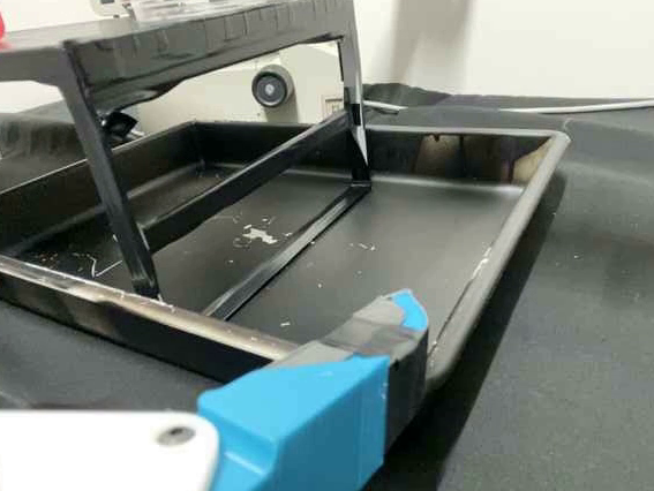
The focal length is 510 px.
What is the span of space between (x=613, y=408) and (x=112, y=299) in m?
0.214

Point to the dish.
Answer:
(197, 5)

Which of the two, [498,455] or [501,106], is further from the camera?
[501,106]

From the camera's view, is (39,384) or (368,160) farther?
(368,160)

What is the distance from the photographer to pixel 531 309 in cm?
26.2

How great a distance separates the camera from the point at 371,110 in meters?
0.645

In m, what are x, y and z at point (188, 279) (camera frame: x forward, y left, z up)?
(0.334, 0.089, -0.022)

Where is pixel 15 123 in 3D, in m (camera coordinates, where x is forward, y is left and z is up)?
(0.684, 0.403, 0.157)

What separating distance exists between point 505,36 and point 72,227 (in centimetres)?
52.0

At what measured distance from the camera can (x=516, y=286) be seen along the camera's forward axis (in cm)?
28.1

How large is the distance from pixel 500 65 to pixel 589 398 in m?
0.526

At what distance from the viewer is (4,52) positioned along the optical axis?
0.675ft

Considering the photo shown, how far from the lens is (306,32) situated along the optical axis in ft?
1.052

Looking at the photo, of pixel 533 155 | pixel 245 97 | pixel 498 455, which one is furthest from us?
pixel 245 97

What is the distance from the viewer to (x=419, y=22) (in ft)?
2.172

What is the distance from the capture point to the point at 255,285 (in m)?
0.311

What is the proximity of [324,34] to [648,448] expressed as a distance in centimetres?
28.8

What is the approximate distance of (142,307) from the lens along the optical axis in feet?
0.728
